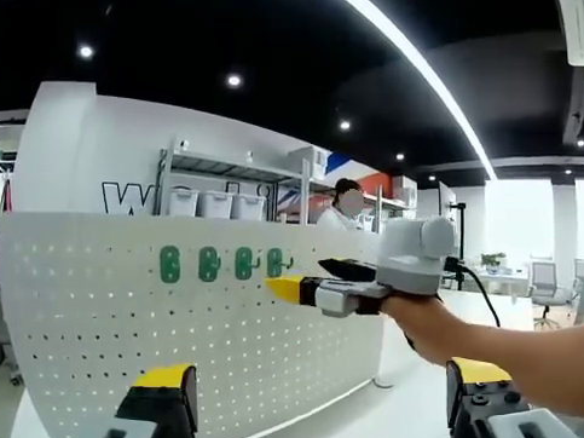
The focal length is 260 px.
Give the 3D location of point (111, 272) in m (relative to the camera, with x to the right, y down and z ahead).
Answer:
(-0.208, 0.054, 0.235)

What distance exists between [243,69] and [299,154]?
127.6 centimetres

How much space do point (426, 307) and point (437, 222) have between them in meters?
0.08

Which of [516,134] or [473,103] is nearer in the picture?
[473,103]

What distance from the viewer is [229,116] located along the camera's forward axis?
9.708 ft

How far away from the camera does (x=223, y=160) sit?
91.06 inches

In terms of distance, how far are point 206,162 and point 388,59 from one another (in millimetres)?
2097

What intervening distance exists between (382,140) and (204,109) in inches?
112.07

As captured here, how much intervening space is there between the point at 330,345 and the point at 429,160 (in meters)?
5.21

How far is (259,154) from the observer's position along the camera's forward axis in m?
3.20

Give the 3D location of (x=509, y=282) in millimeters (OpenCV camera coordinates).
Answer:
(2854, 759, 2386)

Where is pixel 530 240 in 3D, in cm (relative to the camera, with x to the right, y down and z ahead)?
(485.5, 26.9, 353.6)

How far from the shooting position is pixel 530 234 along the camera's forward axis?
11.668ft

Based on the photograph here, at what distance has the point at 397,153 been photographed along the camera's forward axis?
4411 mm

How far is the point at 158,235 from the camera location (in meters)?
0.28

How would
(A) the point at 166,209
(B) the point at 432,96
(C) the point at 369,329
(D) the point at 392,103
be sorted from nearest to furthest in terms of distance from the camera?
(C) the point at 369,329
(A) the point at 166,209
(B) the point at 432,96
(D) the point at 392,103

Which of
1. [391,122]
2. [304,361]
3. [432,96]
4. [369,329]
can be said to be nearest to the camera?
[304,361]

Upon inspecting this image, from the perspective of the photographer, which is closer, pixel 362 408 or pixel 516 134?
pixel 362 408

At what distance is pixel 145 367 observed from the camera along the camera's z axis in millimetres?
243

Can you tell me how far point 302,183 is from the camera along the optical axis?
2777mm

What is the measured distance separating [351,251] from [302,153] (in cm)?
278.4

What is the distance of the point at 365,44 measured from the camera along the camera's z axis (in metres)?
1.96

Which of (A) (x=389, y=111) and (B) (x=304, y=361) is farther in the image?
(A) (x=389, y=111)
